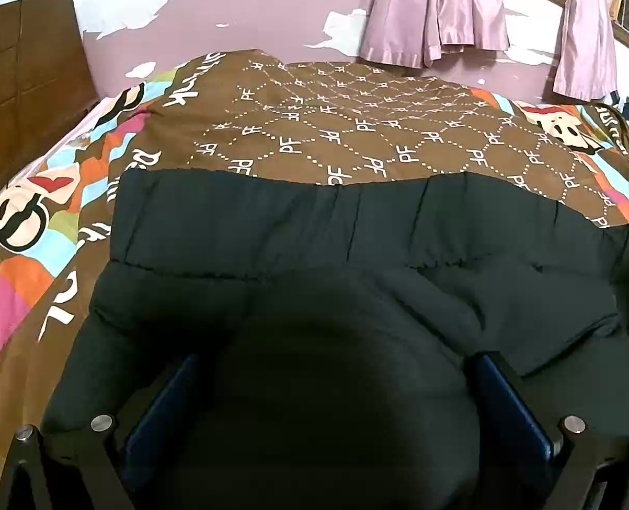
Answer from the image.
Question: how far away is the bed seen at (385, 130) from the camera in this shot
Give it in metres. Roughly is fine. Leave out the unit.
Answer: 0.44

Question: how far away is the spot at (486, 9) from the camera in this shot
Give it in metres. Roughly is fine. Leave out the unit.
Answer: 0.66

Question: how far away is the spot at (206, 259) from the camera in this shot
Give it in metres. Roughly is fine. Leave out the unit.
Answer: 0.14

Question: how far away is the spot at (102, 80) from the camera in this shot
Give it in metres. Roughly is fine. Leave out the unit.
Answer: 0.84

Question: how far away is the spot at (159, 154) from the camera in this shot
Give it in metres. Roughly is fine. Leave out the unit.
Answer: 0.44

